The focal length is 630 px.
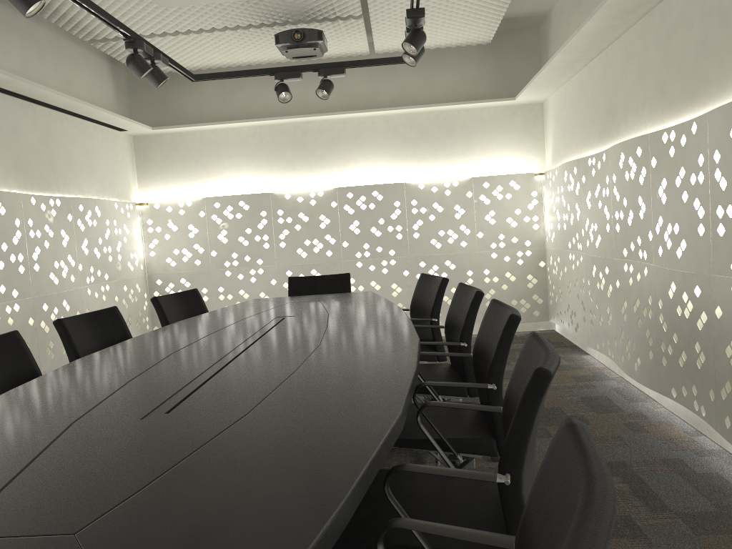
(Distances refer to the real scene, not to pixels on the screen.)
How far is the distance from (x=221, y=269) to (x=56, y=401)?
4.11 meters

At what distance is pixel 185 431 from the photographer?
1.32 metres

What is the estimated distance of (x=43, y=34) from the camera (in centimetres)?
442

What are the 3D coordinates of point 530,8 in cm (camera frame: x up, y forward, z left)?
(210, 502, -130)

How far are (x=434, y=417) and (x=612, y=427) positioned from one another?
1.34m

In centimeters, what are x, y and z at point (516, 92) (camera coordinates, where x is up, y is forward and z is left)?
(160, 558, -132)

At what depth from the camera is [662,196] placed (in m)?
3.01

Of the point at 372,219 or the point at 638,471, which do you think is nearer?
the point at 638,471

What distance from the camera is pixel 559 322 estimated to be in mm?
5306

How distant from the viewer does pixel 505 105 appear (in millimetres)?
5575

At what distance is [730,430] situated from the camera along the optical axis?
8.11 ft

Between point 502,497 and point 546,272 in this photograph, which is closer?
point 502,497

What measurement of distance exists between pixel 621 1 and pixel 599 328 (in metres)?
2.05

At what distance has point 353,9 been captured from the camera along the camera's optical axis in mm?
4227

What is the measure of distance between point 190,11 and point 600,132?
273cm

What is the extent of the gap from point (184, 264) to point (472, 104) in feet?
9.50

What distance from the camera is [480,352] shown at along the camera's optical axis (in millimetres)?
2277

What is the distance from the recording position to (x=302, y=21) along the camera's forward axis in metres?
4.44

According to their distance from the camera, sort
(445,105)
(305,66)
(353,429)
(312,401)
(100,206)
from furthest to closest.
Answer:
(445,105) → (100,206) → (305,66) → (312,401) → (353,429)

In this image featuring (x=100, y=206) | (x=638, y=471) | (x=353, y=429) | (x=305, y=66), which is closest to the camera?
(x=353, y=429)

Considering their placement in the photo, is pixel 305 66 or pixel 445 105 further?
pixel 445 105

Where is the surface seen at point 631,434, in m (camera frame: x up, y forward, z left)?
(-0.75, 2.95, -1.24)

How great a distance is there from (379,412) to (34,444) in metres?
0.72
